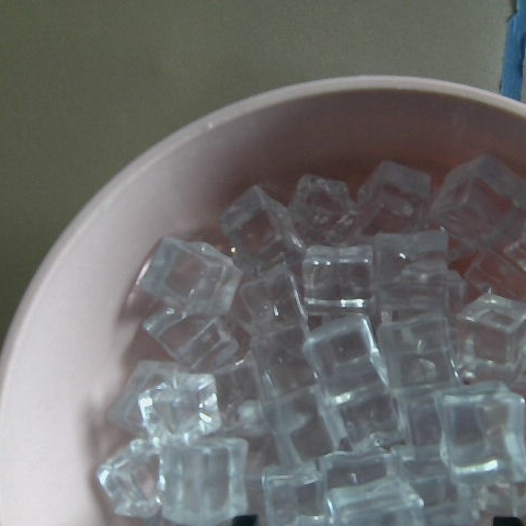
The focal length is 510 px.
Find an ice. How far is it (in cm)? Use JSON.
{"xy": [194, 278], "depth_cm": 16.8}
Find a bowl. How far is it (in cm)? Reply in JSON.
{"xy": [70, 353], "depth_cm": 14.7}
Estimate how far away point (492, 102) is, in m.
0.129
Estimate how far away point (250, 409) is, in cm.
17.2
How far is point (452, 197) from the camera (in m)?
0.166
